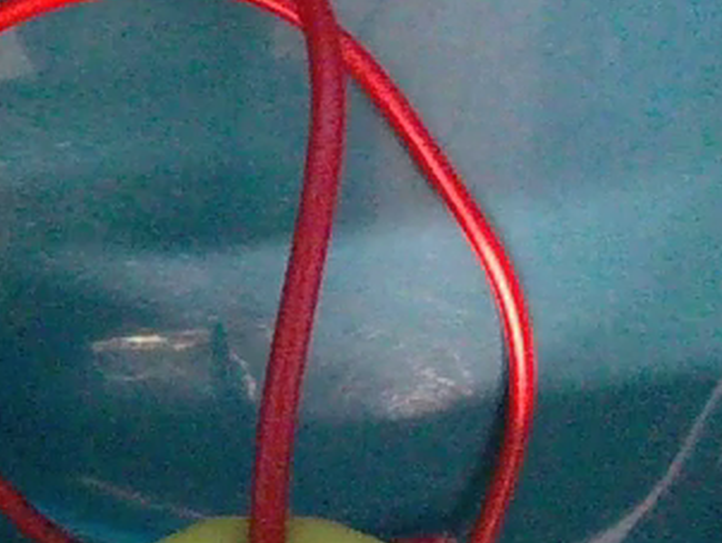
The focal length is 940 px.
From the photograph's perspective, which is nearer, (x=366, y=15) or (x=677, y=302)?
(x=366, y=15)

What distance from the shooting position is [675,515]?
0.474 ft

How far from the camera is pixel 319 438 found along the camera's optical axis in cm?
13.3

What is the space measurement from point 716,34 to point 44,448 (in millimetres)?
103

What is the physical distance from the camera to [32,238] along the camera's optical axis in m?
0.12

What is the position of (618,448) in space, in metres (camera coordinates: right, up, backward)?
(0.037, -0.025, -0.141)

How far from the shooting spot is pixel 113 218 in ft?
0.38

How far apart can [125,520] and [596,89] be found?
86 mm

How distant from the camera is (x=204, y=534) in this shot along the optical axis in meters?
0.09

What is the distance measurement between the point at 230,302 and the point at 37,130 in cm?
3.3

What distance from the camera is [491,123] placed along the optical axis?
12.0cm

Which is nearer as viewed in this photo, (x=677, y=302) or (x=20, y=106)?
(x=20, y=106)

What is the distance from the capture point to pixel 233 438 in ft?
0.43

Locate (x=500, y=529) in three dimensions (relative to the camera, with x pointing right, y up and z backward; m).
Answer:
(0.020, -0.038, -0.143)

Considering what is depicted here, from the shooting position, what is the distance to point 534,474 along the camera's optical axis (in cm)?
14.0

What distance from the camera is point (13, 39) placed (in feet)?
0.35

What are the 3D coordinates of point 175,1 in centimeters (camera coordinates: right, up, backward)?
(-2.2, 3.2, -10.8)

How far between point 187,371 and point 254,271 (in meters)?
0.02

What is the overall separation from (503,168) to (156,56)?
0.05 meters

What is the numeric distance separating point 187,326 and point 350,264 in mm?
23
